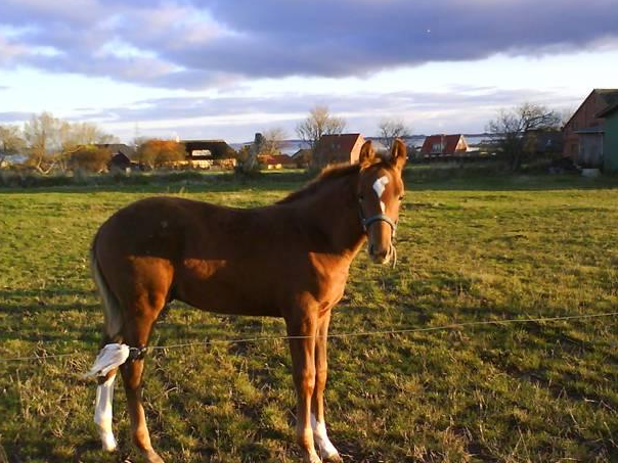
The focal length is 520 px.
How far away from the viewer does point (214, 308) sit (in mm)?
4342

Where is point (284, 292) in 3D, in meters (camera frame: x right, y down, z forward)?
(-0.19, 0.48, 4.11)

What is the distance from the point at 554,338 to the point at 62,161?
55.0 m

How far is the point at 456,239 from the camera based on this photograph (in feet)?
42.3

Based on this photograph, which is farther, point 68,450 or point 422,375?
point 422,375

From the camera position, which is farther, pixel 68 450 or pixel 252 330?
pixel 252 330

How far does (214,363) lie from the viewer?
5.68m

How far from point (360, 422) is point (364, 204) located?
1976 mm

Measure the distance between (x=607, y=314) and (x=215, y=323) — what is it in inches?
193

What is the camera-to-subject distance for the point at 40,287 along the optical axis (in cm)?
855

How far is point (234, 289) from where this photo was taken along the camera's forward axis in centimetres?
417

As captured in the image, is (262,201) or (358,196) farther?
(262,201)

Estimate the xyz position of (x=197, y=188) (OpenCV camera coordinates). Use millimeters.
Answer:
(-6324, -2451, 29231)

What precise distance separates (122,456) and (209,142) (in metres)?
66.5

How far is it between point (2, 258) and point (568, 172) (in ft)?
118

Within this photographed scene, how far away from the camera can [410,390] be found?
5.05 meters

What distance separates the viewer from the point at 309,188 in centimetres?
445

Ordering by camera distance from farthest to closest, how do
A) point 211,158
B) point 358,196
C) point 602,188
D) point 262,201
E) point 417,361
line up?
point 211,158 → point 602,188 → point 262,201 → point 417,361 → point 358,196

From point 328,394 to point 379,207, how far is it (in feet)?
7.11

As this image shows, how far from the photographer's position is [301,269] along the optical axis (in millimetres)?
4087

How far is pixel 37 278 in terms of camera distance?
920 centimetres

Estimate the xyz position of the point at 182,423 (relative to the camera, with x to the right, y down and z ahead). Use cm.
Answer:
(-110, 168, 453)

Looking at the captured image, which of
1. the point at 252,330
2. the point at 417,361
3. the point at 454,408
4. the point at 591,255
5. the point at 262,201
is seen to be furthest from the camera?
the point at 262,201
